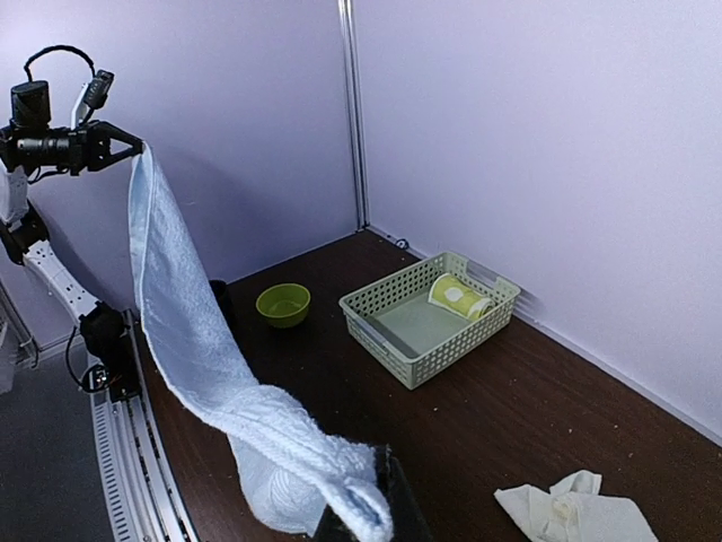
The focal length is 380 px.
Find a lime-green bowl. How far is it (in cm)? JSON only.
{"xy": [282, 304], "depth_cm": 81.0}
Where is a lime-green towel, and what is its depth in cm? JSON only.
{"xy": [449, 294], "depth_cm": 75.6}
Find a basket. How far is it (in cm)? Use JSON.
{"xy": [414, 338], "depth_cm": 71.4}
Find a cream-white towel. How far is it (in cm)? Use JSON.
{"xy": [572, 513], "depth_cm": 36.1}
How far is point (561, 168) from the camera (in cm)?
58.4
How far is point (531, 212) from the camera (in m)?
0.670
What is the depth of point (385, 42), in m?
0.798
